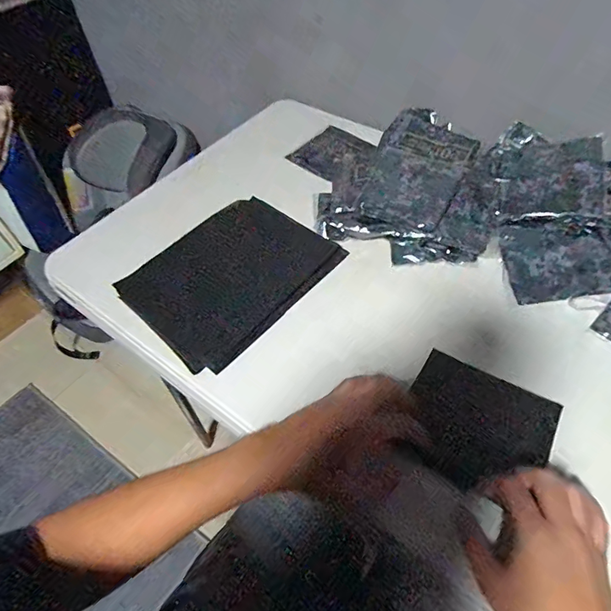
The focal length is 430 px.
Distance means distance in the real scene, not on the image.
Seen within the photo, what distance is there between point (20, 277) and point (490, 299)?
144.5 cm

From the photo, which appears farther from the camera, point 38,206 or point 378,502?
point 38,206

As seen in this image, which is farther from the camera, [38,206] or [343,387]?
[38,206]

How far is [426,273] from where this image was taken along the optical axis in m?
0.62

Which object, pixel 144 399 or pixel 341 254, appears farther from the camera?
pixel 144 399

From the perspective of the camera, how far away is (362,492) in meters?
0.55

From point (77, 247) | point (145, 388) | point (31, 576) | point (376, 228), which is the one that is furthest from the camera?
point (145, 388)

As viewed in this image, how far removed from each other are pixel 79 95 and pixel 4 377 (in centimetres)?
106.3

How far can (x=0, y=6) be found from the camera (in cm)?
100.7

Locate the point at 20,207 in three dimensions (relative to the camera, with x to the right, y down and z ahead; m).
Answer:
(-0.833, -0.285, 1.259)

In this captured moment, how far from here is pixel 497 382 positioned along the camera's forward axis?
19.67 inches

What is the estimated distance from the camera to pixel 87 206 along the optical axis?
1.39 metres

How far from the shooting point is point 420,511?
20.85 inches

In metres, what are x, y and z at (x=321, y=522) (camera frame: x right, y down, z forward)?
(0.020, 0.272, 0.540)

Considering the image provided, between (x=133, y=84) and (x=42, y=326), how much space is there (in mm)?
912

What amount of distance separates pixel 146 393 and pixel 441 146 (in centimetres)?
151.7

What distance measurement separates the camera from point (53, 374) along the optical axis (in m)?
1.70

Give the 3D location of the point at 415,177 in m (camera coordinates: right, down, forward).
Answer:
(0.161, -0.187, 0.632)

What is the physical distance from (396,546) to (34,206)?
1.33 metres

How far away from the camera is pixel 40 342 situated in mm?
1612

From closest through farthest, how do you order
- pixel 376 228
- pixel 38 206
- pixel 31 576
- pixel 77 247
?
pixel 31 576, pixel 376 228, pixel 77 247, pixel 38 206

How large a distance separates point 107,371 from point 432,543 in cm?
153.4

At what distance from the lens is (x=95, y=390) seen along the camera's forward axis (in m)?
1.75
